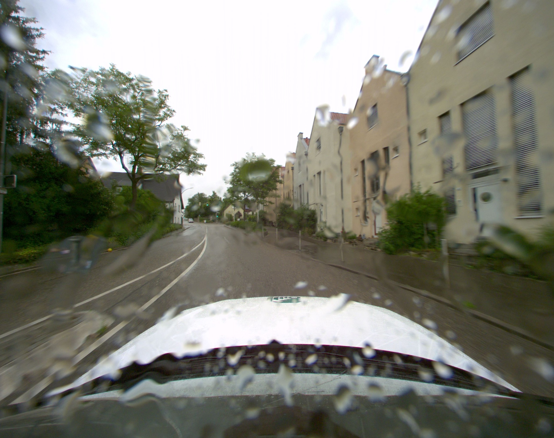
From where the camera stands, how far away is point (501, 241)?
498cm

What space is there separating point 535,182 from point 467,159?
2000 mm

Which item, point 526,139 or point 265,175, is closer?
point 526,139

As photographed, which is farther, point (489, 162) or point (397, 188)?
point (397, 188)

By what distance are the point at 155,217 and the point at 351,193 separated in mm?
26706

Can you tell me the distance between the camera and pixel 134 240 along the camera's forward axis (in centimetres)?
1443

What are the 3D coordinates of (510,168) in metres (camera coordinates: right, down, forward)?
(6.64, -1.39, 5.99)

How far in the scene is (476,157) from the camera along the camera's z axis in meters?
6.89

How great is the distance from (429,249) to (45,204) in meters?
17.6

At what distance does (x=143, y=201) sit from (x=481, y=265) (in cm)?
3101

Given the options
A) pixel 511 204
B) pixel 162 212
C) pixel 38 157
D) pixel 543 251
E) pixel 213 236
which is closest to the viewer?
pixel 543 251

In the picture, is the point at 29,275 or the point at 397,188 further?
the point at 397,188

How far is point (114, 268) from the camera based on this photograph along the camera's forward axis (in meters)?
7.15

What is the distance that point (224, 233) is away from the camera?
76.2 feet

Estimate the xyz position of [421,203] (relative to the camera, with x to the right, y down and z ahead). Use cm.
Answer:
(517, -52, 764)

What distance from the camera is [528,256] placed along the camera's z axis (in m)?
4.62

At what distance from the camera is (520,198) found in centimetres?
590

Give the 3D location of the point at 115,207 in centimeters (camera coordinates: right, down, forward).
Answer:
(-1213, -73, 1522)

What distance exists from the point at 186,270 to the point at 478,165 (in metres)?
10.2

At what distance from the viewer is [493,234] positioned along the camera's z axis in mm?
5281

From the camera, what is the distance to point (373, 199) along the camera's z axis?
12.4 metres

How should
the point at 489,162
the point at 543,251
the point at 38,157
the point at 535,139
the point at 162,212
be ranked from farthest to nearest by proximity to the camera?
the point at 162,212, the point at 38,157, the point at 489,162, the point at 535,139, the point at 543,251

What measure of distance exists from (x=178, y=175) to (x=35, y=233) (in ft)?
36.9
